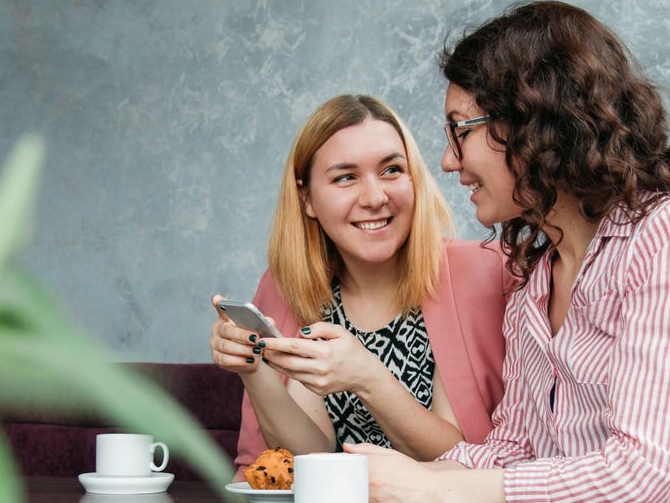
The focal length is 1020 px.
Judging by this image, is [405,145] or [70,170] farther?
[70,170]

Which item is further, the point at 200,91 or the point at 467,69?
the point at 200,91

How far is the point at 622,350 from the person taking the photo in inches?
45.9

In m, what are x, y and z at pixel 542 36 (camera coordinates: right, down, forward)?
(0.27, -0.28, 1.35)

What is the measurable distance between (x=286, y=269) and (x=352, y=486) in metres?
0.93

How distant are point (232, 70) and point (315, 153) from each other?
116 centimetres

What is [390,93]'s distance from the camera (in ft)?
9.41

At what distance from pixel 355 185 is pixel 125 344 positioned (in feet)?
4.56

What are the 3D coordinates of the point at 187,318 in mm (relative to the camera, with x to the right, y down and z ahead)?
(-446, 202, 3080)

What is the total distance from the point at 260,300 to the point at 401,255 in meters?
0.31

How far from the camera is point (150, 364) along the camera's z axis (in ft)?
7.86

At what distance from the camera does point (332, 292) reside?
1.99m

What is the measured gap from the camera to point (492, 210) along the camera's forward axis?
56.2 inches

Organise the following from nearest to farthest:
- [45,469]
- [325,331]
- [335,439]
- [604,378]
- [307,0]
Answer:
[604,378] < [325,331] < [335,439] < [45,469] < [307,0]

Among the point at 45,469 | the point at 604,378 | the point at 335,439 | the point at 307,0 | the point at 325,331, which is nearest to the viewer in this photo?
the point at 604,378

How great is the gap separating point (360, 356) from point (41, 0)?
2.16 metres

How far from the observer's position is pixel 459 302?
1828 mm

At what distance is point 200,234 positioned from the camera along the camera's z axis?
10.1 ft

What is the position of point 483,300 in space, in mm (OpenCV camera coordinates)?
(263, 87, 1811)

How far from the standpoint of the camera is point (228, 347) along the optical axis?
1639 millimetres

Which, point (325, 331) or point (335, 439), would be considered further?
point (335, 439)

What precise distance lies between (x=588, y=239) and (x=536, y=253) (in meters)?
0.16

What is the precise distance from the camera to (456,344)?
70.1 inches
